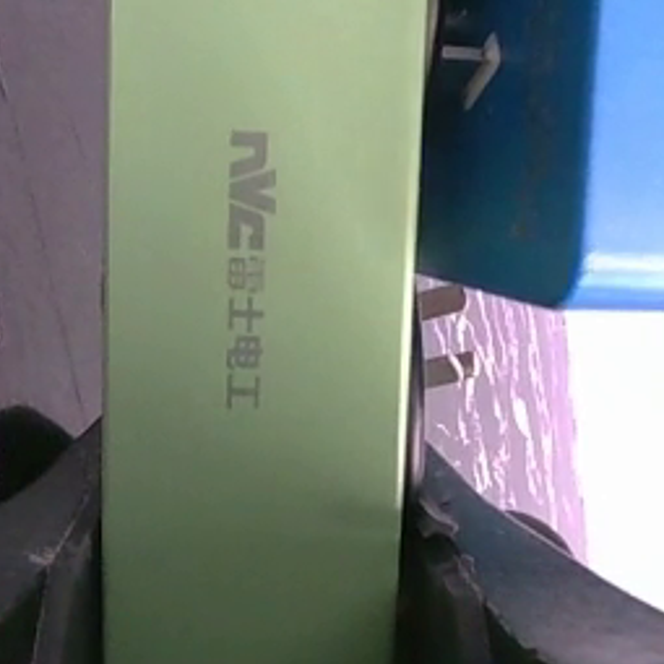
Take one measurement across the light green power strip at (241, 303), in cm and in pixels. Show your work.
Physical size ≈ 2.7 cm
Endpoints: (106, 302), (406, 306)
Apparent size = √((406 − 106)² + (306 − 302)²) = 300 px
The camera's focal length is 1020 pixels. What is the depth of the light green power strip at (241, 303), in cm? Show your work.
Distance from the camera = focal length × physical size ÷ apparent size = 1020 × 2.7 ÷ 300 = 9.2 cm
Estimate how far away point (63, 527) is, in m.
0.098
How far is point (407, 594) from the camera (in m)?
0.103
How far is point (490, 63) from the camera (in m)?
0.102
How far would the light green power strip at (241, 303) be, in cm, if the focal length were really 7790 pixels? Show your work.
Distance from the camera = focal length × physical size ÷ apparent size = 7790 × 2.7 ÷ 300 = 70.1 cm
